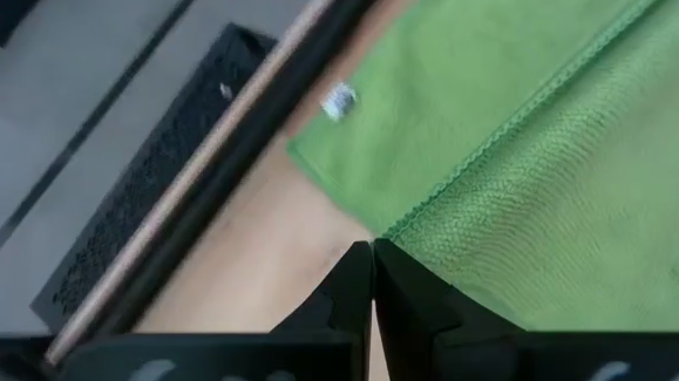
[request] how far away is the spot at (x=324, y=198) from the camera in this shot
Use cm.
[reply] Approximately 22.7 centimeters
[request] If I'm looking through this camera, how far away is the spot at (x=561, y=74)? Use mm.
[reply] Approximately 203 millimeters
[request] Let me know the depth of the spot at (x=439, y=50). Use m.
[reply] Approximately 0.236 meters
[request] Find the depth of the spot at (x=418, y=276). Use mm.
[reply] Approximately 81 millimeters
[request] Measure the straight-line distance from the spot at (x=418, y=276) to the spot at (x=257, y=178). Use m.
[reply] Approximately 0.180 meters
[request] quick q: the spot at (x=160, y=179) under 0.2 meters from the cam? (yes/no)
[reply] No
